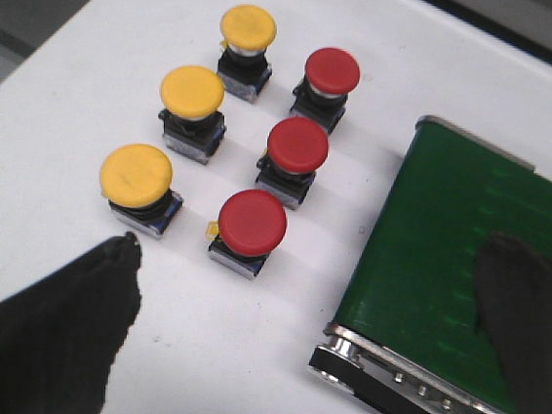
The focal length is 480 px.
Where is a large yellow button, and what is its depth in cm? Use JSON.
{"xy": [138, 172], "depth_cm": 26.7}
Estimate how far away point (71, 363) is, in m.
0.074
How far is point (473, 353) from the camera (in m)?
0.263
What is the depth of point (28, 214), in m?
0.315
